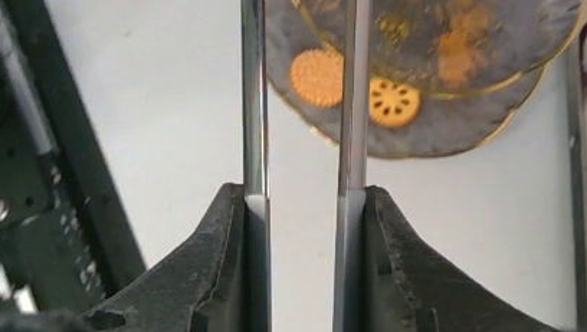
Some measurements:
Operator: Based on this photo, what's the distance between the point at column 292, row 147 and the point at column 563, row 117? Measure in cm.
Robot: Around 22.3 cm.
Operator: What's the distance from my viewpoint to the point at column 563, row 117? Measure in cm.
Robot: 49.8 cm.
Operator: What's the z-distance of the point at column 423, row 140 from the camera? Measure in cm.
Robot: About 48.8 cm from the camera.
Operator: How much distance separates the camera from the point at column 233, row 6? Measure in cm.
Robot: It's about 50.4 cm away.
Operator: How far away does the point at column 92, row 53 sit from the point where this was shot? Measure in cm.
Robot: It's about 49.4 cm away.
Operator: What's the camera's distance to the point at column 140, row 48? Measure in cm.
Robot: The camera is 49.5 cm from the point at column 140, row 48.
